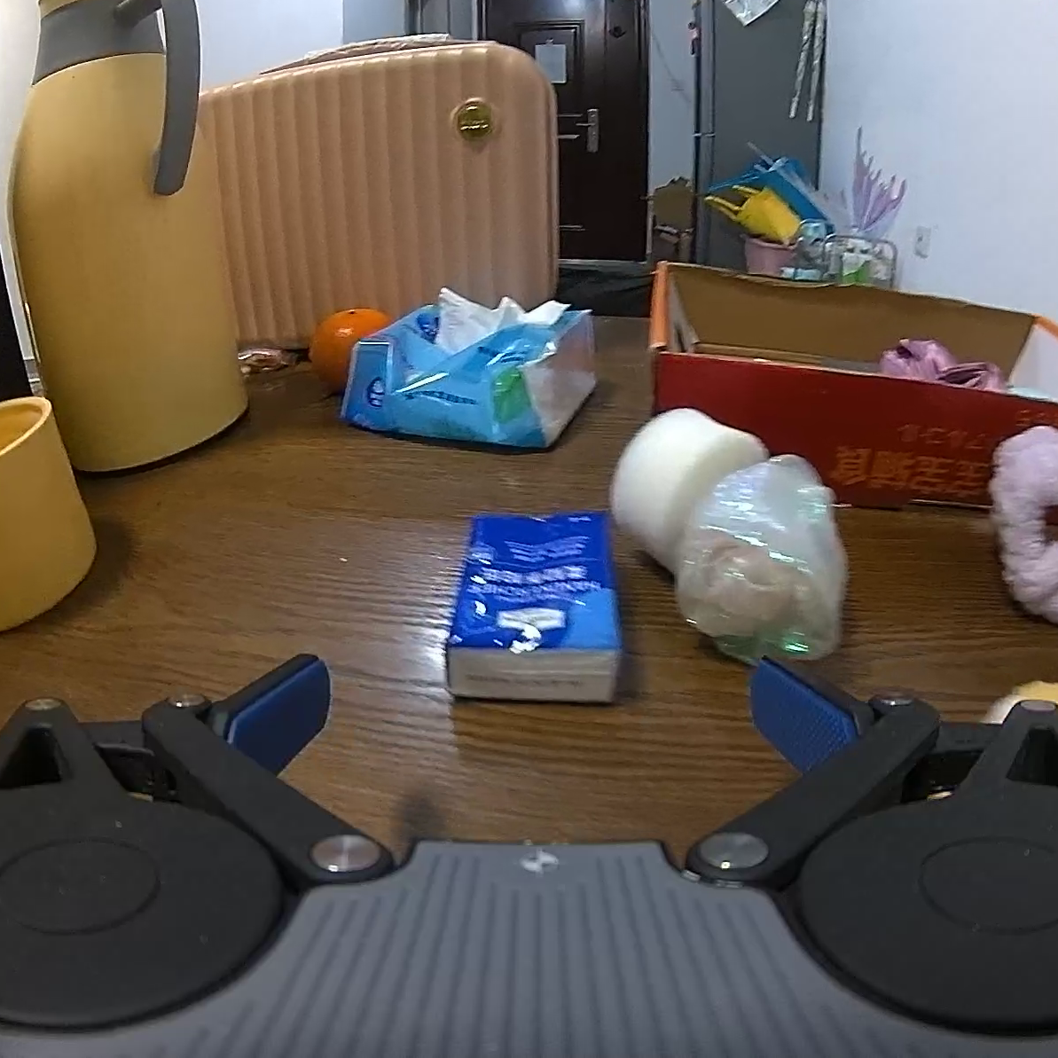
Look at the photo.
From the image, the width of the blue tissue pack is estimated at 5.2 centimetres.
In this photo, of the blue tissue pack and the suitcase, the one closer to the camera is the blue tissue pack.
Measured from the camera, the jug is 28.1 centimetres away.
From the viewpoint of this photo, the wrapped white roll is 20.3 centimetres away.
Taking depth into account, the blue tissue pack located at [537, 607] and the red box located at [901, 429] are 19.2 centimetres apart.
